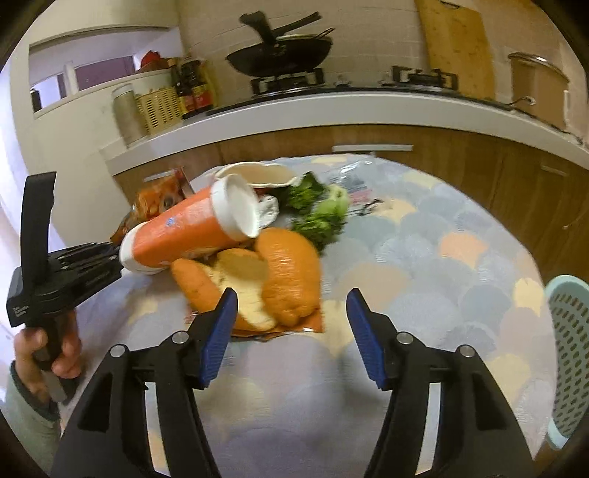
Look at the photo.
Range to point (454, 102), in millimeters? Approximately 259 millimeters
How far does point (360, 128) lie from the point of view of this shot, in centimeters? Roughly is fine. Approximately 34 centimeters
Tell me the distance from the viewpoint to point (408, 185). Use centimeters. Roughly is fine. Approximately 26 centimeters
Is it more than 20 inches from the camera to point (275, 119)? No
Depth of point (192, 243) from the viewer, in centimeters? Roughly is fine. Approximately 15 centimeters
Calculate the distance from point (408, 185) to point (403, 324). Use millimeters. Approximately 193 millimeters
